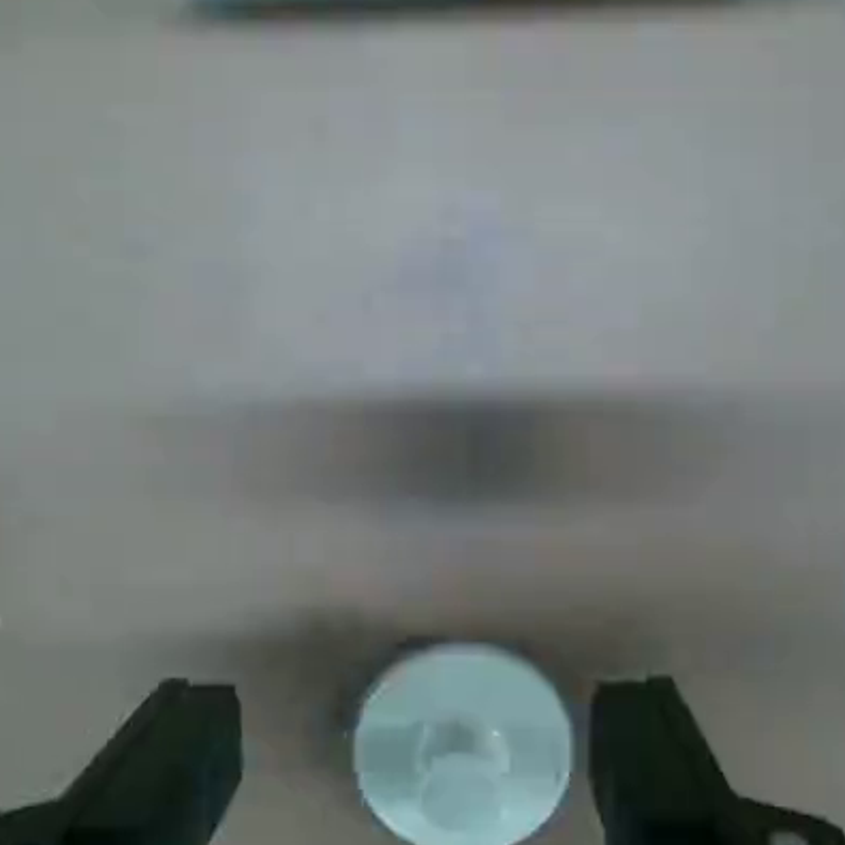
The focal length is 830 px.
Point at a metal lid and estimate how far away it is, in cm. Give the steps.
Location: (461, 751)
Opposite edges: (351, 750), (574, 750)
Size in pixels = 574 − 351 = 223 px
True size ≈ 6.2 cm
Distance from the camera = focal length × true size / size in pixels = 830 × 6.2 / 223 = 23.1 cm
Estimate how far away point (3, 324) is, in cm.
22.4
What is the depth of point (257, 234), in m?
0.220
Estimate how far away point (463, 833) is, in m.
0.230
